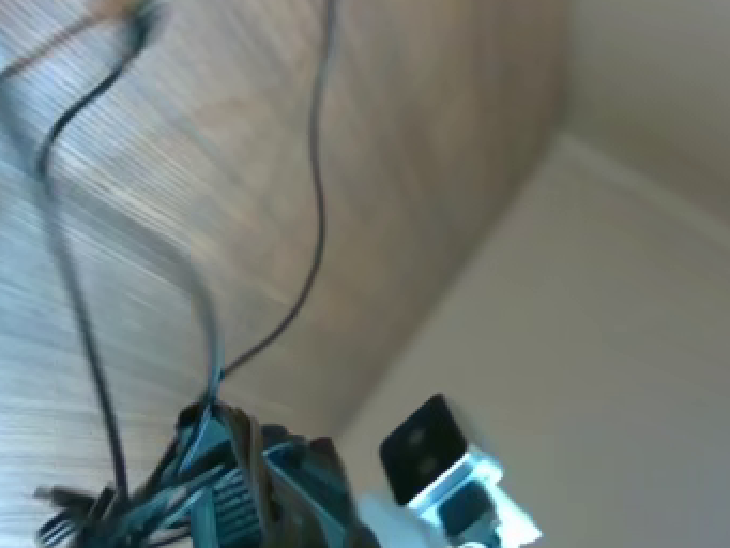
straight-line distance the surface at [692, 189] to the surface at [553, 427] (cm) = 34.4
straight-line distance the surface at [583, 33] to the surface at [435, 501] (cm) = 58.7
straight-line distance the surface at [191, 112] to the surface at [105, 373] (cm) = 17.0
depth of the surface at [692, 189] (cm) = 89.1
the surface at [553, 427] camera distance (cm) = 89.5
